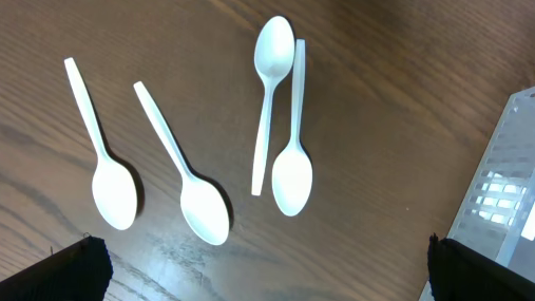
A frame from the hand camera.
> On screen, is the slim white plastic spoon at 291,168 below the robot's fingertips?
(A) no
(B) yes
(A)
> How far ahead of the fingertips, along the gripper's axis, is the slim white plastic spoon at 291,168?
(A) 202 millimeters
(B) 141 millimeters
(A)
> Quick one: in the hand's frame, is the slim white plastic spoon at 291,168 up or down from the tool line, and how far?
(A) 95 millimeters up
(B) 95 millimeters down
(B)
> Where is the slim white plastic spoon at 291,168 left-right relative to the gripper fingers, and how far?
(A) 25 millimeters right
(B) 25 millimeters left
(A)
